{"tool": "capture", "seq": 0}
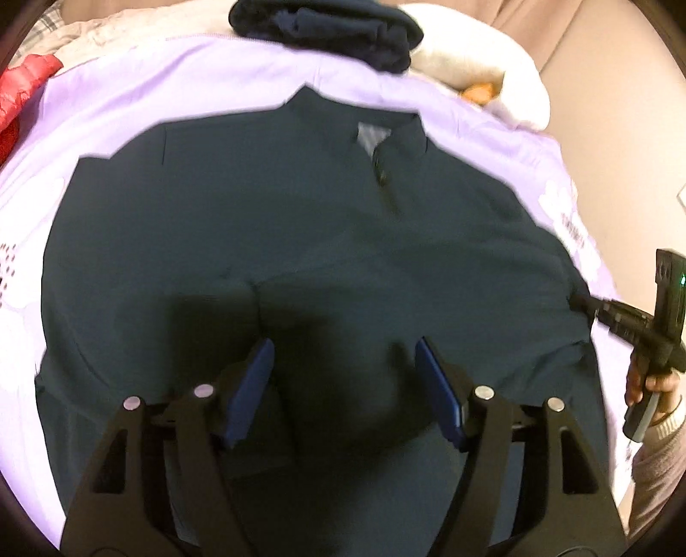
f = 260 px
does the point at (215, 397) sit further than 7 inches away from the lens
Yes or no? no
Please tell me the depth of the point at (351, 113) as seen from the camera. 10.3 inches
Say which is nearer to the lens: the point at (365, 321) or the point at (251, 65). the point at (365, 321)
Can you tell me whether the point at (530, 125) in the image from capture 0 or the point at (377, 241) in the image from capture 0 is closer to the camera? the point at (377, 241) in the image from capture 0
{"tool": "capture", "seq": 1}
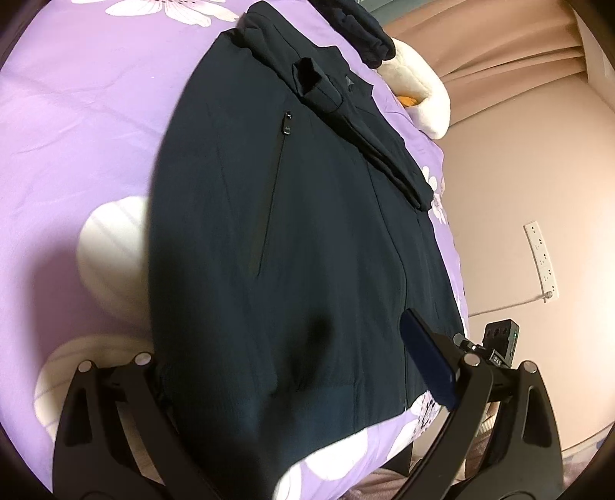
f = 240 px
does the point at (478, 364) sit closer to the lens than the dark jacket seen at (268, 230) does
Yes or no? yes
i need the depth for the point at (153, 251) 3.5 inches
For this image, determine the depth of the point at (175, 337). 3.1 inches
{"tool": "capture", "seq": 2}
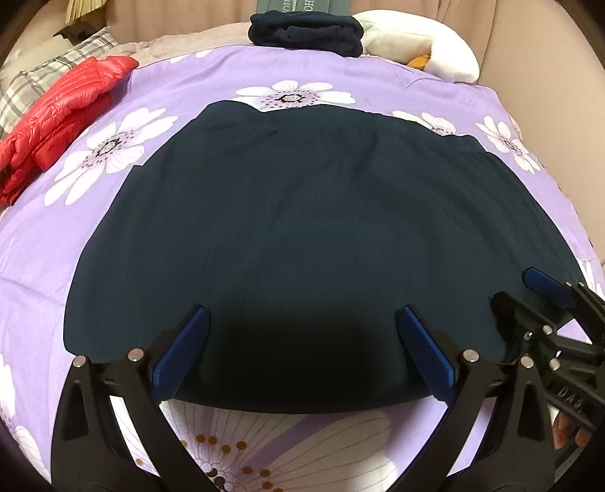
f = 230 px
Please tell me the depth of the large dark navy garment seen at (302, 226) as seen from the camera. 5.7 inches
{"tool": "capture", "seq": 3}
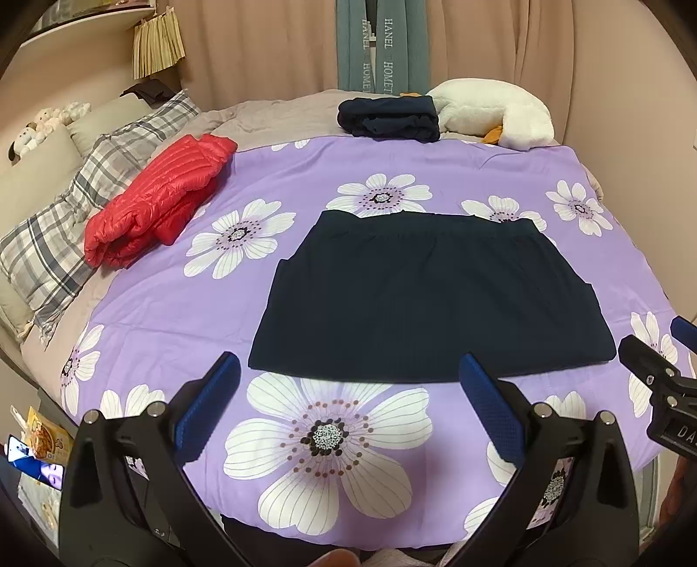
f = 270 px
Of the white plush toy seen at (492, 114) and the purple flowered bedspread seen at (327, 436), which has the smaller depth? the purple flowered bedspread
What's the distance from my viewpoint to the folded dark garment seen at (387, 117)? 26.6 inches
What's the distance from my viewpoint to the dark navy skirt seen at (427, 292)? 14.5 inches
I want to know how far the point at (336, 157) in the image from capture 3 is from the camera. 28.4 inches
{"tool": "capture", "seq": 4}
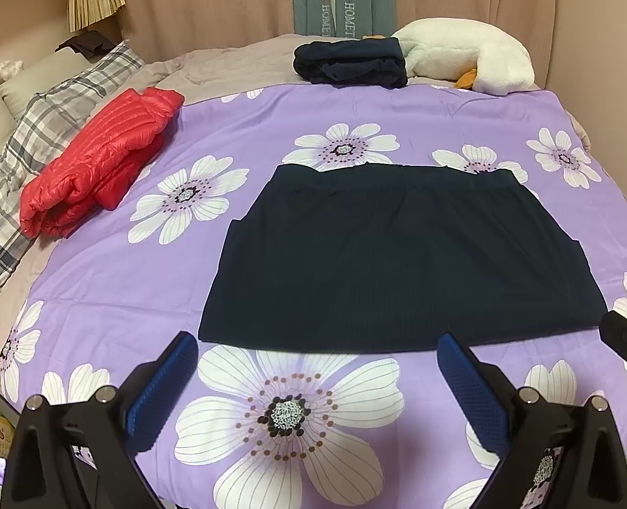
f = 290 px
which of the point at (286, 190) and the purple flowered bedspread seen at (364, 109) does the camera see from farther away the purple flowered bedspread seen at (364, 109)
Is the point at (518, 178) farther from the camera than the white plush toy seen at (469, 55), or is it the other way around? the white plush toy seen at (469, 55)
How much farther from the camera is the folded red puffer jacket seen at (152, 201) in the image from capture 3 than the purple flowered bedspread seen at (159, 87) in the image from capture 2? 4.9 inches
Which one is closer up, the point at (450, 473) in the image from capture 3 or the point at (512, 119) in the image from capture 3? the point at (450, 473) in the image from capture 3
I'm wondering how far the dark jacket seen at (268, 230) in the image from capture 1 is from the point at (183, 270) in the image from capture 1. 2.3 inches
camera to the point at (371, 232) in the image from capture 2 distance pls 5.7 inches
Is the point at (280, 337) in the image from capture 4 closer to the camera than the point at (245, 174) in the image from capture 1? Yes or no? no
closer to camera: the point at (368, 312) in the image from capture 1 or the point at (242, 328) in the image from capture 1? the point at (242, 328) in the image from capture 1
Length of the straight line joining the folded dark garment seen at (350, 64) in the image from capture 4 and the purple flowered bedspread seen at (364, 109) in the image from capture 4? 5.2 inches
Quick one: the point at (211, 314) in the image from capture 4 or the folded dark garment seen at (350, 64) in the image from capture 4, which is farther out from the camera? the folded dark garment seen at (350, 64) in the image from capture 4
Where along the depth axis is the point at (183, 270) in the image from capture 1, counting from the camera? 3.7 inches
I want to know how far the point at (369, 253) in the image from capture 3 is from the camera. 17.4 inches
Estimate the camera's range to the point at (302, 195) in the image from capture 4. 18.2 inches
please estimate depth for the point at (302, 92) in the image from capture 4 27.4 inches
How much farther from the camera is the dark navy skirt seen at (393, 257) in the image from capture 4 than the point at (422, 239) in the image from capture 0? 6.0 inches
